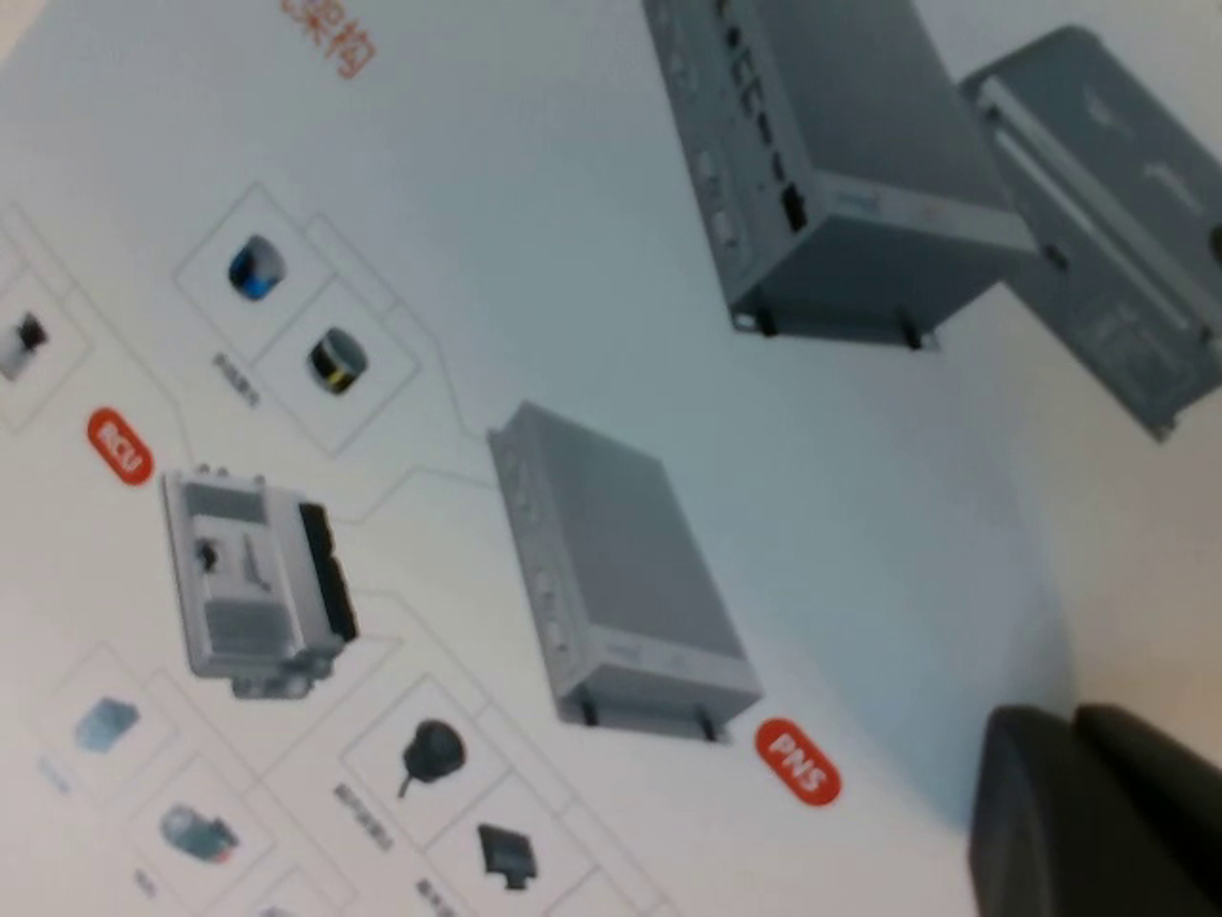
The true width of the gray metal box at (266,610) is 0.02 meters.
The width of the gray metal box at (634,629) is 0.02 meters.
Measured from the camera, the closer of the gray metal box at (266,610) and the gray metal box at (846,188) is the gray metal box at (846,188).
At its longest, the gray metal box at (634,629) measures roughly 0.04 meters.
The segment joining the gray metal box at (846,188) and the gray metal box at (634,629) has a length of 0.06 meters.
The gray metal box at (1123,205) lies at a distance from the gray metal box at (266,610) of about 0.11 meters.
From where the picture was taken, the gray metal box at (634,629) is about 0.14 meters away.
